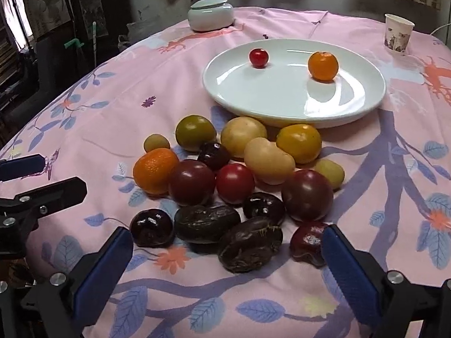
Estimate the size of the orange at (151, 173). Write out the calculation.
Real size ≈ 4.2 cm
Edge pixels: (145, 191), (162, 148)
Size in the image = √((162 - 145)² + (191 - 148)²) = 46 px
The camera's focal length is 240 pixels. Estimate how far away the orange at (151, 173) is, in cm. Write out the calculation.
Distance = focal length · real size / size in the image = 240 · 4.2 / 46 = 21.9 cm
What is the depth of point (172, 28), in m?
0.676
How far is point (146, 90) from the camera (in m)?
0.382
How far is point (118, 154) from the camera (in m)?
0.272
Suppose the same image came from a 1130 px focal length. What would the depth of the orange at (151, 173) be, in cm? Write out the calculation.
Distance = focal length · real size / size in the image = 1130 · 4.2 / 46 = 103.2 cm
